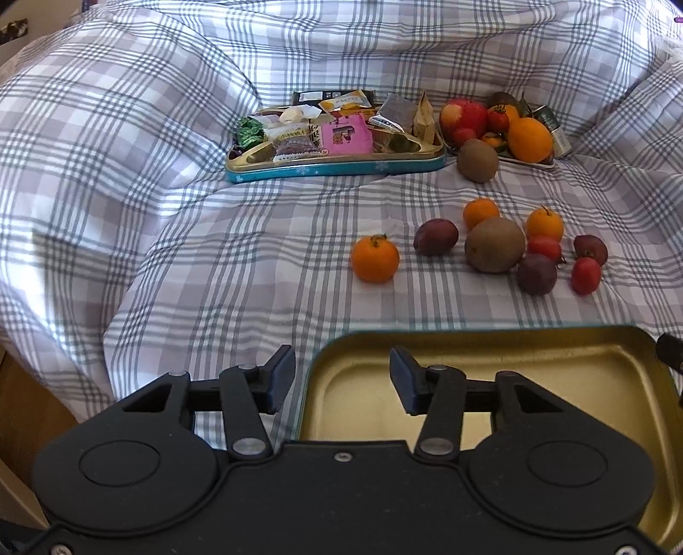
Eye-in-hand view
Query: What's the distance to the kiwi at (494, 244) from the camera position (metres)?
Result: 0.258
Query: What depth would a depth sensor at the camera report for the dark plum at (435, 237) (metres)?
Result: 0.286
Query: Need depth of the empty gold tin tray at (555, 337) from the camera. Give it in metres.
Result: 0.212
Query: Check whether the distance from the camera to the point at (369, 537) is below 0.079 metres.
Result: yes
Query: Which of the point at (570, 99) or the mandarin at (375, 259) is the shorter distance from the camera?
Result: mandarin at (375, 259)
